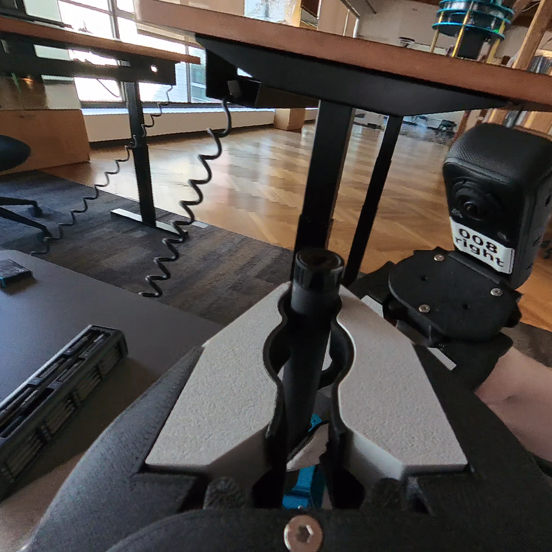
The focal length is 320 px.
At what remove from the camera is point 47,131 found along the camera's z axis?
2989mm

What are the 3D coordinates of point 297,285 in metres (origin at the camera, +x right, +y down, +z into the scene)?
(0.009, 0.004, 0.109)

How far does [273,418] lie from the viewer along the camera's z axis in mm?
71

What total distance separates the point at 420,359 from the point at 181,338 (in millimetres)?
376

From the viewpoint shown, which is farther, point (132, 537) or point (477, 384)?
point (477, 384)

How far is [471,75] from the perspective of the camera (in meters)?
0.466

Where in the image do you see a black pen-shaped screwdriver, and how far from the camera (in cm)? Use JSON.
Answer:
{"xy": [304, 348], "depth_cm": 11.7}

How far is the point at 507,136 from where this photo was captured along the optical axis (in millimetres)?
127

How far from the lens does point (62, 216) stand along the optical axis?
233.9 centimetres

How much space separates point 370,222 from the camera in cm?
171.5

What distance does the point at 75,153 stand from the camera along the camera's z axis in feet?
10.668

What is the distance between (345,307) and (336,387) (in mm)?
39

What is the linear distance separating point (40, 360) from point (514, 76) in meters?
0.696

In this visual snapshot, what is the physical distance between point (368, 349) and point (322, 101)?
2.107 feet

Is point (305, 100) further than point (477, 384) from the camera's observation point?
Yes

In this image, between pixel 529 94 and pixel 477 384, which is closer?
pixel 477 384

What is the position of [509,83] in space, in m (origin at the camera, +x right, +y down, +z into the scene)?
(0.334, -0.267, 0.447)

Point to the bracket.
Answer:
(301, 484)

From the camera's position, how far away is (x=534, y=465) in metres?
0.054
